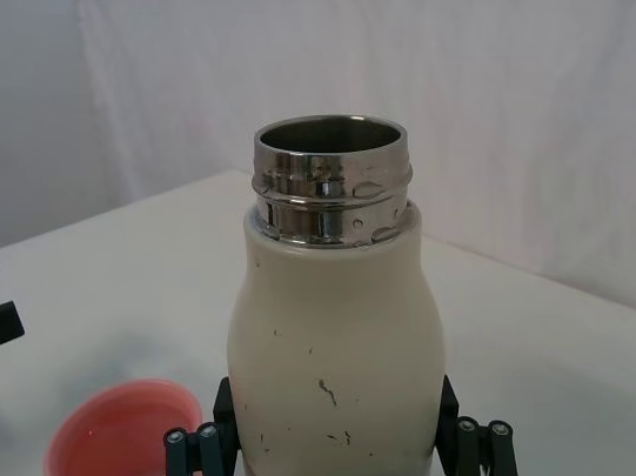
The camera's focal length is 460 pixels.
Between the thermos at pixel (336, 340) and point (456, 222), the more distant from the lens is point (456, 222).
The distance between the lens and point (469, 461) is 13.9 cm.
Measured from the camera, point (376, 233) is 11.4 cm away.
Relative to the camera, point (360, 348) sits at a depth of 12.0 cm.
